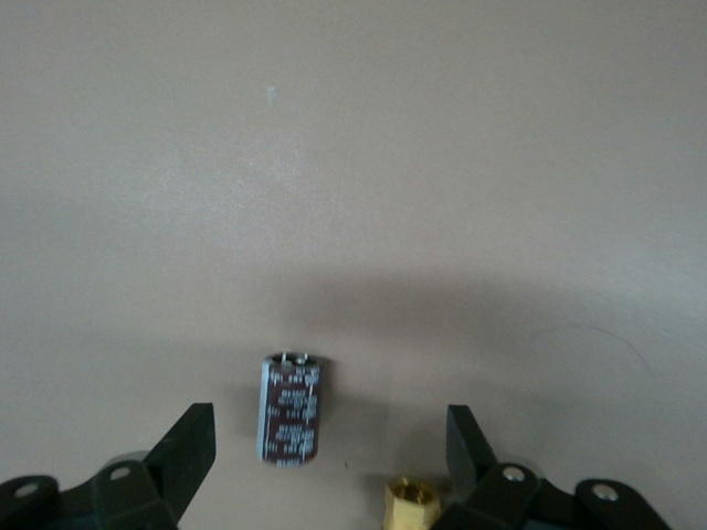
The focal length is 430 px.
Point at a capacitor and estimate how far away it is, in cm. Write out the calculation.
Location: (291, 383)
Edges: (286, 467), (293, 352)
Apparent size = √((293 - 286)² + (467 - 352)²) = 115 px
Actual size ≈ 5.4 cm
Depth = focal length · actual size / apparent size = 430 · 5.4 / 115 = 20.2 cm
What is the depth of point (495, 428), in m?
0.219
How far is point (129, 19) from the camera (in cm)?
21.7
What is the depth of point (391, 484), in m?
0.218
